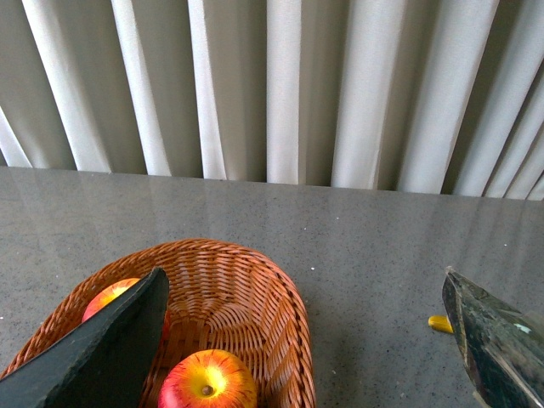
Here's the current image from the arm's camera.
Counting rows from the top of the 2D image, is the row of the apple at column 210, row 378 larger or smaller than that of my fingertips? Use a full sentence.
The row number is larger for the apple at column 210, row 378.
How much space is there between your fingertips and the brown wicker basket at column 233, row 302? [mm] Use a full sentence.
The brown wicker basket at column 233, row 302 is located 309 millimetres from the end effector's fingertips.
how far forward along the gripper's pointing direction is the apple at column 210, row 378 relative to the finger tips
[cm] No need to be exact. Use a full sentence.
In the pointing direction, the distance still to close between the jaws and the apple at column 210, row 378 is 8 centimetres.
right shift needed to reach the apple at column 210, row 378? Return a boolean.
False
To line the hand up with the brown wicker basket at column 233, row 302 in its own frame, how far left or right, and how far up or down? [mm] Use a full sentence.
The alignment correction needed for the brown wicker basket at column 233, row 302 in the gripper's own frame is 53 millimetres to the left and 221 millimetres down.
